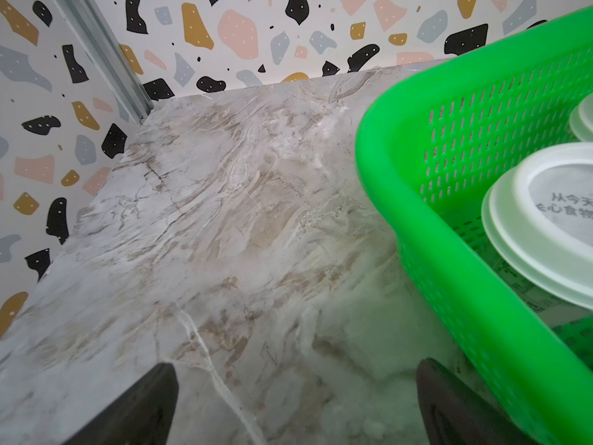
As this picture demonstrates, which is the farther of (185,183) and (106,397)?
(185,183)

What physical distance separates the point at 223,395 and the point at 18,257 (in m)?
0.286

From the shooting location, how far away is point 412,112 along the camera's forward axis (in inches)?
5.53

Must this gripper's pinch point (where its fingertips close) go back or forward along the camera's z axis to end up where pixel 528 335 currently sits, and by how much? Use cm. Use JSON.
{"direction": "back", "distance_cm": 2.5}

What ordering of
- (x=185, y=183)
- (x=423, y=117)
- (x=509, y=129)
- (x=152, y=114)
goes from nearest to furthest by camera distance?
(x=423, y=117)
(x=509, y=129)
(x=185, y=183)
(x=152, y=114)

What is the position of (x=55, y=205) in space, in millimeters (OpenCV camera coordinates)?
(-297, -19, 306)

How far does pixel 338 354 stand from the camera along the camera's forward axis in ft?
0.507

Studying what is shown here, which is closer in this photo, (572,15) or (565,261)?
(565,261)

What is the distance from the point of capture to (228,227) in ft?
0.758

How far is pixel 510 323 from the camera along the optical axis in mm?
71

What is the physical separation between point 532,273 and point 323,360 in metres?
0.114

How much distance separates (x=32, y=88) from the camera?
29.6cm

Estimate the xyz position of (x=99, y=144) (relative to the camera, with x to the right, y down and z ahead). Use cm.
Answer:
(-29.4, -10.9, 37.5)

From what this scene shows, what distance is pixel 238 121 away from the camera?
34.1 cm

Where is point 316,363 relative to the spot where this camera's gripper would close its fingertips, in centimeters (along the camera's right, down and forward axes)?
(1.3, 2.9, 6.0)

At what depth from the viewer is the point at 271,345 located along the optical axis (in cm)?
16.4

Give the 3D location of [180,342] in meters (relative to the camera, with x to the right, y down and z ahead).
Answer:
(-0.082, 0.080, 0.174)

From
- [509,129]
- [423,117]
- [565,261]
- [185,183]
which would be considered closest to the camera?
[565,261]

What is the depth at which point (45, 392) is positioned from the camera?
0.166m

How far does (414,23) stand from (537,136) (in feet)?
0.907

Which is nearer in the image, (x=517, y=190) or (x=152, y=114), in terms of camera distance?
(x=517, y=190)

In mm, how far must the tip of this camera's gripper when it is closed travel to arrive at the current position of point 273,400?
70

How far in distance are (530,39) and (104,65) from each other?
497mm

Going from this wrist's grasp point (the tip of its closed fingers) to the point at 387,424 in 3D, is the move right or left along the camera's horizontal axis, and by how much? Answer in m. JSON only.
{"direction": "right", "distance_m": 0.049}

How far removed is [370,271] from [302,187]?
0.341 ft

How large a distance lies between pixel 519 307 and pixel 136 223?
0.956 feet

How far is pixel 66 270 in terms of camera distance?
228 millimetres
